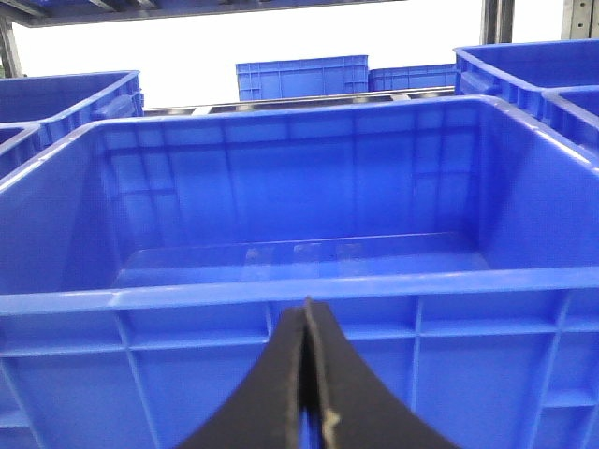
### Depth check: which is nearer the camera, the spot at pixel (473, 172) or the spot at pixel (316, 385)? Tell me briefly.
The spot at pixel (316, 385), I think.

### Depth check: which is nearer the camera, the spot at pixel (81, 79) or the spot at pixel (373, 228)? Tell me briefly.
The spot at pixel (373, 228), I think.

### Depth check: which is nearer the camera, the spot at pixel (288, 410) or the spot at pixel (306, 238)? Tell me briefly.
The spot at pixel (288, 410), I think.

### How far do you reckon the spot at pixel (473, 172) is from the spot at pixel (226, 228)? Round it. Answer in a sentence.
It comes to 28 centimeters.

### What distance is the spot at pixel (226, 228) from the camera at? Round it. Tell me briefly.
Roughly 53 centimeters from the viewpoint.

